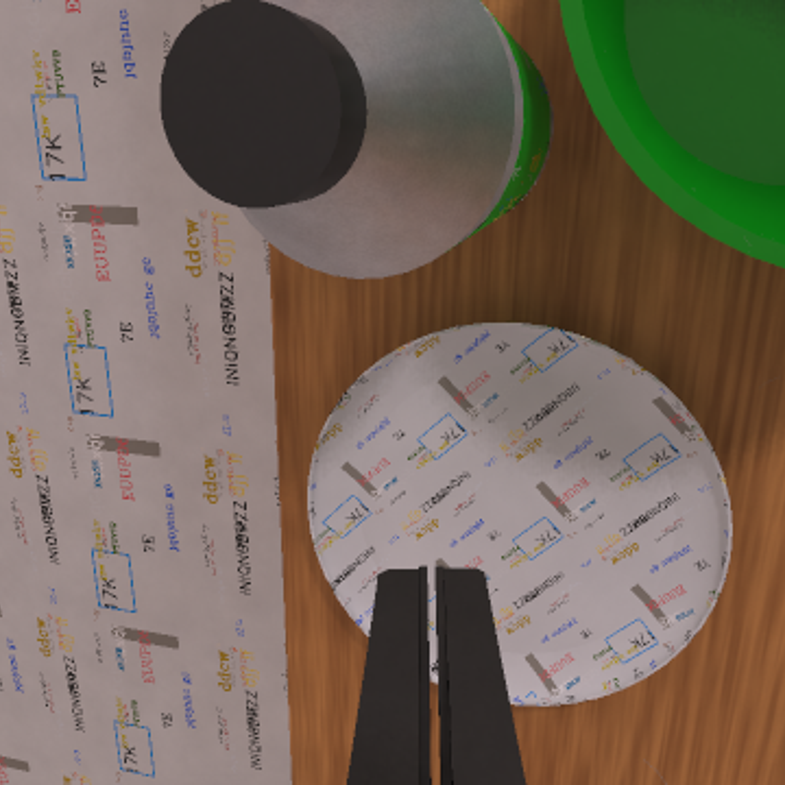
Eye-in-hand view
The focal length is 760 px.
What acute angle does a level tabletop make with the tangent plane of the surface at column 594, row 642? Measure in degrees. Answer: 7°.
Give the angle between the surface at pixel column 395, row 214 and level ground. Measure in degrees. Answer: 58°.
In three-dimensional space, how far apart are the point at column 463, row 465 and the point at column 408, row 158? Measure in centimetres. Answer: 18.7 centimetres.
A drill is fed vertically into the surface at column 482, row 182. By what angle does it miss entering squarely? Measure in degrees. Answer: 59°.
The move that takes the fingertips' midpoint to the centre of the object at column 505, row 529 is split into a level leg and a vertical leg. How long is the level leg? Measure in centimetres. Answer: 8.9 centimetres.
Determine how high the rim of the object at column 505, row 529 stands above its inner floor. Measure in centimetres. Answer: 1.0 centimetres.
